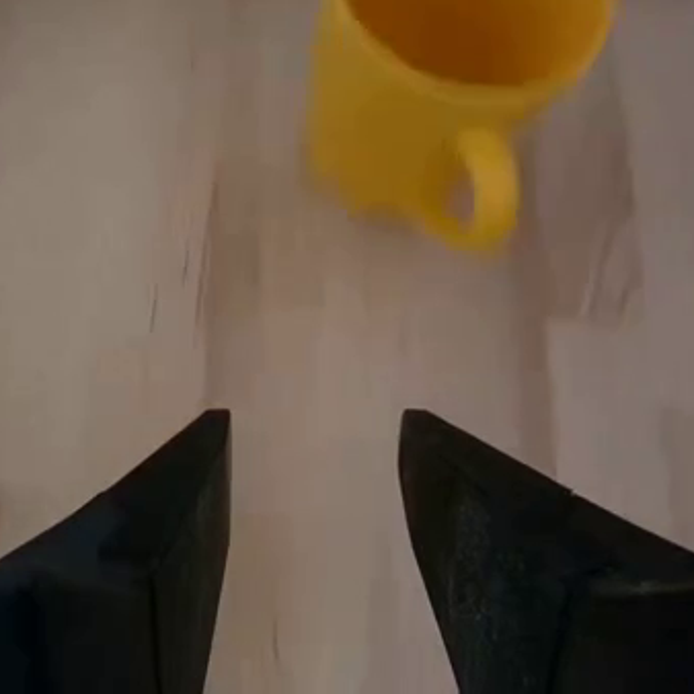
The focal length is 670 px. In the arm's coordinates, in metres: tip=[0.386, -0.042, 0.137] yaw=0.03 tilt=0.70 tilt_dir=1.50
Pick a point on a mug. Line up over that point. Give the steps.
Mug: at (456, 66)
Where the gripper would land: (263, 517)
Gap right in the image ≈ 0.069 m
Gap up in the image ≈ 0.158 m
Image right, in the arm's axes = (cos(yaw), sin(yaw)) = (cos(0.03), sin(0.03)) = (1.000, 0.030)
Image up, in the arm's axes = (-sin(yaw), cos(yaw)) = (-0.030, 1.000)
Move = gap right × image right + gap up × image up = 0.069 × (1.000, 0.030) + 0.158 × (-0.030, 1.000) = (0.064, 0.160) m
Goal = tip + move = (0.386, -0.042) + (0.064, 0.160) = (0.450, 0.118) m
Length of the move = √(0.064² + 0.160²) = 0.172 m
Lined up already (within 0.02 m)? 0.172 ≥ 0.02, so no
